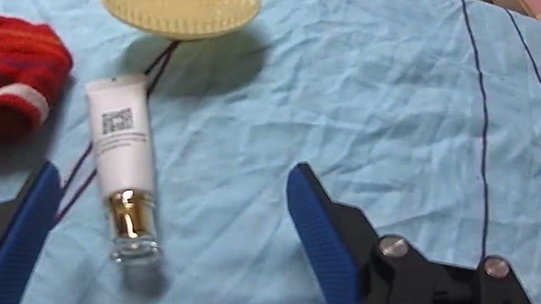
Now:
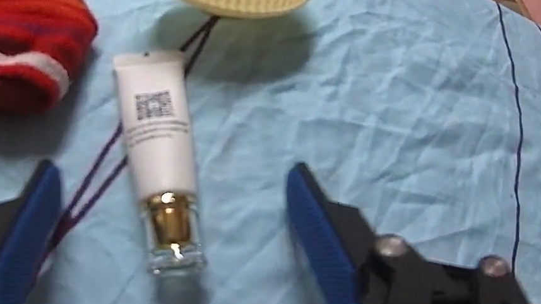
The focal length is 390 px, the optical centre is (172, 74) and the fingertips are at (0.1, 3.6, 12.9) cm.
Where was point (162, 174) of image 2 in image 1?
[122, 177]
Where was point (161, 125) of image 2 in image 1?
[122, 137]
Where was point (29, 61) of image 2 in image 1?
[14, 91]
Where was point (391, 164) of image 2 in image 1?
[342, 157]
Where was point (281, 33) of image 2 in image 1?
[236, 49]
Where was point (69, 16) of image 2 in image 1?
[46, 51]
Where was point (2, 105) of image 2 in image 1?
out of view
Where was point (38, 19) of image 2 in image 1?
[21, 55]
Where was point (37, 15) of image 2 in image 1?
[19, 52]
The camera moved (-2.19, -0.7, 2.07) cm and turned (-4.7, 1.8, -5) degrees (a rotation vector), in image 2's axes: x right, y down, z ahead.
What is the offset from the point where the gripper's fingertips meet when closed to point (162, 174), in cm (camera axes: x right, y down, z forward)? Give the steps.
In image 1: (122, 177)
Lens distortion: small
Corrected for the turn = (122, 177) rotated by (4.7, -1.8, 5) degrees = (103, 139)
Parallax in x = 103 - 162 = -59 px
Pixels from centre = 103 - 172 = -69 px
Depth = (focal length × move right - pixels from centre × move ahead) / parallax = (390 × (-2.19) - (-69) × 2.07) / (-59) = (-854.1 - (-142.83)) / (-59) = -711.27 / (-59) = 12.1 cm
Right of the camera = (x - centre x) × depth / focal length = (162 - 172) × 12.1 / 390 = -0.3 cm
Down from the camera = (y - centre y) × depth / focal length = (174 - 74) × 12.1 / 390 = 3.1 cm
From the fingertips = (right, down, depth) - fingertips = (-0.3, 3.1, 12.1) - (0.1, 3.6, 12.9) = (-0.4, -0.5, -0.8) cm
Between the fingers? yes
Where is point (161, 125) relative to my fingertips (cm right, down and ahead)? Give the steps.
In image 1: (122, 137)
Lens distortion: small
Corrected for the turn = (122, 137) rotated by (4.7, -1.8, 5) degrees = (106, 100)
Parallax in x = 106 - 161 = -55 px
Pixels from centre = 106 - 172 = -66 px
Depth = (focal length × move right - pixels from centre × move ahead) / parallax = (390 × (-2.19) - (-66) × 2.07) / (-55) = (-854.1 - (-136.62)) / (-55) = -717.48 / (-55) = 13.0 cm
Right of the camera = (x - centre x) × depth / focal length = (161 - 172) × 13.0 / 390 = -0.4 cm
Down from the camera = (y - centre y) × depth / focal length = (125 - 74) × 13.0 / 390 = 1.7 cm
From the fingertips = (right, down, depth) - fingertips = (-0.4, 1.7, 13.0) - (0.1, 3.6, 12.9) = (-0.5, -1.9, 0.1) cm
Between the fingers? no
